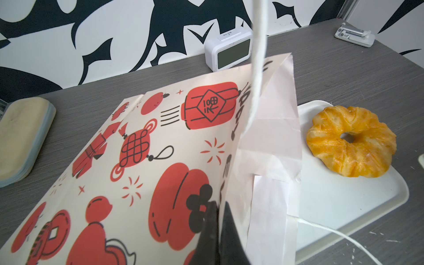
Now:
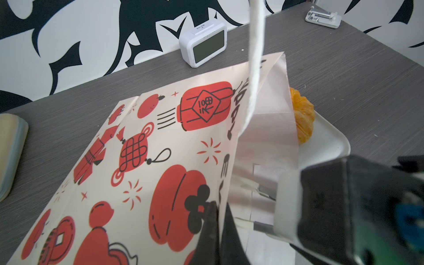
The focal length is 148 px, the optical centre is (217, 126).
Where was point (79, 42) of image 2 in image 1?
[111, 39]
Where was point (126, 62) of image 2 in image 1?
[151, 61]
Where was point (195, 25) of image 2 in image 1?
[221, 32]
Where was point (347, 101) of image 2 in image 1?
hidden
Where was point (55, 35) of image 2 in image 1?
[92, 30]
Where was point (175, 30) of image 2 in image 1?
[201, 35]
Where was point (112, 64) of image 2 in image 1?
[138, 62]
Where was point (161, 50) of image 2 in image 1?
[185, 53]
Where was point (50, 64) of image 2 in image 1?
[83, 56]
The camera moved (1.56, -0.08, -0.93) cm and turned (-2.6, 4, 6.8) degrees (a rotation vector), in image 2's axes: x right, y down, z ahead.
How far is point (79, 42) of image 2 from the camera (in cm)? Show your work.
Same point in image 1: (111, 39)
Lens distortion: small, but non-square pixels can throw off triangulation
Depth ≈ 37.5 cm
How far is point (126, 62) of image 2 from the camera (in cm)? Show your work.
Same point in image 1: (151, 61)
Lens distortion: small
Corrected for the turn = (151, 61) rotated by (2.6, -4, -6.8) degrees = (128, 60)
Parallax in x = 128 − 126 = 2 px, too small to triangulate
Depth ≈ 45.8 cm
